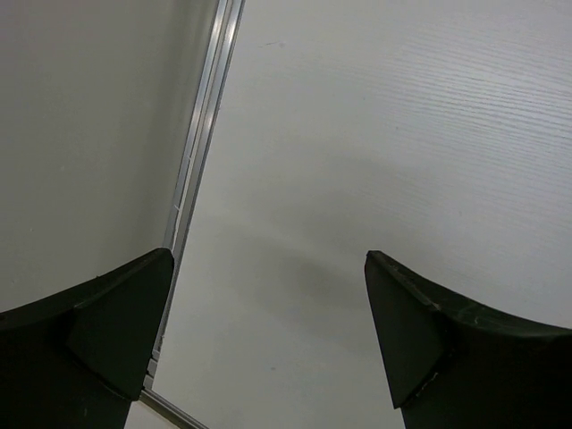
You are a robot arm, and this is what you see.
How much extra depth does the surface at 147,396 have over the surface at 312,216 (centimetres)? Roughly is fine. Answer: ~14cm
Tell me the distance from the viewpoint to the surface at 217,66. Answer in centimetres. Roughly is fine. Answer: ~39cm
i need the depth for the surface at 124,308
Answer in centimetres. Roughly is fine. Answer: ~11cm
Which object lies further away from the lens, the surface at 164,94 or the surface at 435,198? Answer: The surface at 164,94
